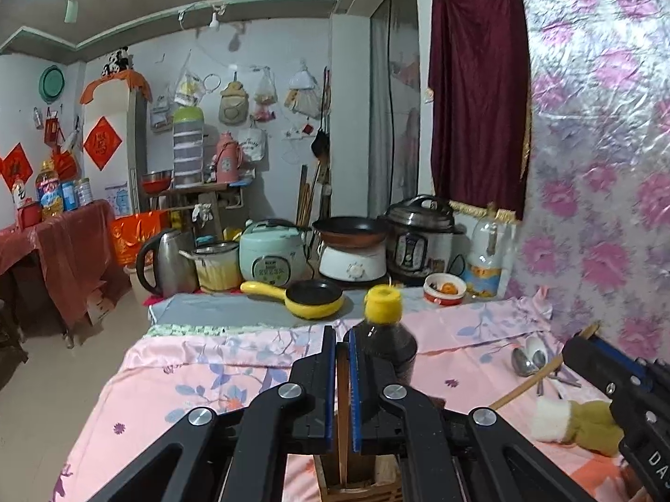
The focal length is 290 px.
> Relative to the kettle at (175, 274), is steering to the left a move toward or away from it?
toward
> To close the gap between the kettle and the yellow cap at (383, 304) by moving only the yellow cap at (383, 304), which way should the arm slide it in the image, right or left?
left
> Suppose a depth sensor read the yellow cap at (383, 304) as exactly as far away as the kettle, and the reading for the kettle was accurate. Was the reading for the yellow cap at (383, 304) too low or too high?
too high
